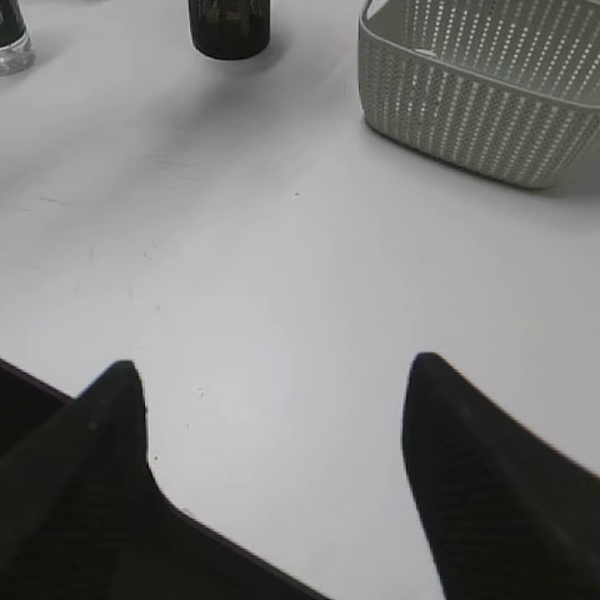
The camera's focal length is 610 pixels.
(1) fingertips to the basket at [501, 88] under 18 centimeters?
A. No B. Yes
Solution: A
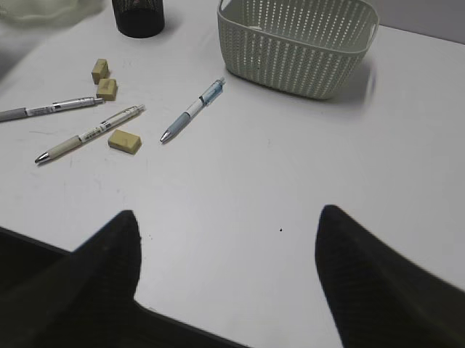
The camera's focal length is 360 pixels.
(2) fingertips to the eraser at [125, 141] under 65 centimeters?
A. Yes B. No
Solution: A
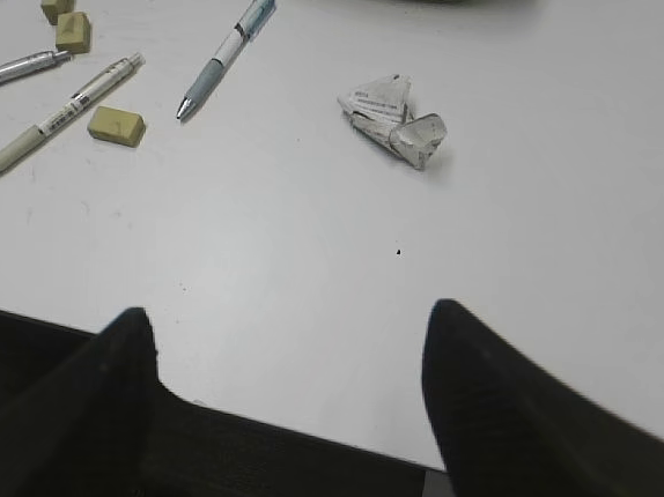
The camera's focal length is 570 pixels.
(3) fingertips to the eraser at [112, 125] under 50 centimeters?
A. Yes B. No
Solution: A
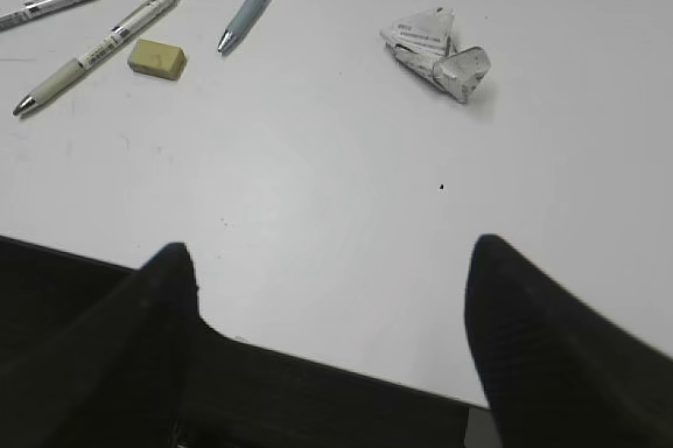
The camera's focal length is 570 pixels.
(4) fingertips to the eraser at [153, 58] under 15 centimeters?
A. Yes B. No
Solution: B
